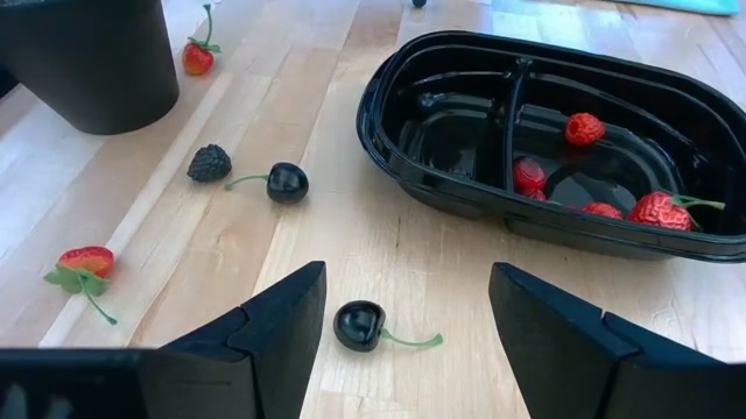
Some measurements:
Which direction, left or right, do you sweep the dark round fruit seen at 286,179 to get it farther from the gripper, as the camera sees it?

Left

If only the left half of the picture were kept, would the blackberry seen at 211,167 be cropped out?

No

